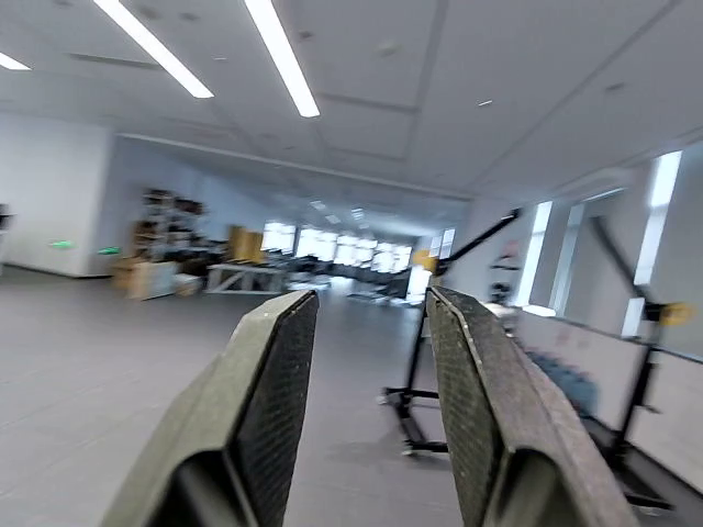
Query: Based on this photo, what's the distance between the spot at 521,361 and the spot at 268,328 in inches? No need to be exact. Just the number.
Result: 2
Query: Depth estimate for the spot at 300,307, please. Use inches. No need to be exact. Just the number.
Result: 3
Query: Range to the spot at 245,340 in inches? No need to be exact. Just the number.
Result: 3
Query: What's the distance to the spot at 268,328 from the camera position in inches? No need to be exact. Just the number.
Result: 3
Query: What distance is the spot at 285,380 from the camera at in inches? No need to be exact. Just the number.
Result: 3
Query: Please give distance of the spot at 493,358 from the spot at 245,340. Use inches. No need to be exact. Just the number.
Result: 2
